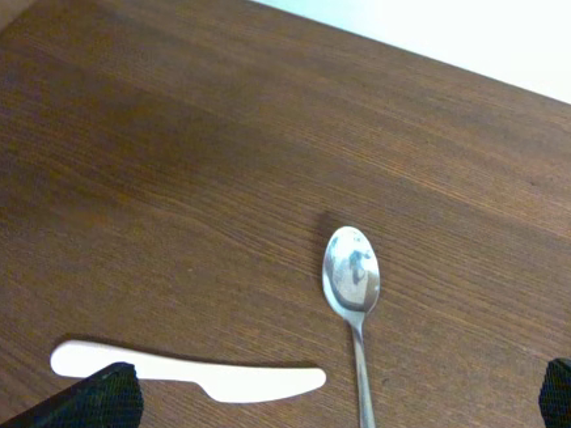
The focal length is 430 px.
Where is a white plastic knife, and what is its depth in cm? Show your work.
Pixel: (236, 384)
Endpoints: (50, 359), (310, 390)
Size in pixels = √((310 − 50)² + (390 − 359)²) = 262 px
True size ≈ 17.1 cm
Distance = focal length × true size / size in pixels = 430 × 17.1 / 262 = 28.1 cm
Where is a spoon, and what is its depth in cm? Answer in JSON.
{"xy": [350, 261], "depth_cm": 29.6}
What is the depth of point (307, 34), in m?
0.426
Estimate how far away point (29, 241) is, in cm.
31.3
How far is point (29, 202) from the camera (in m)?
0.328
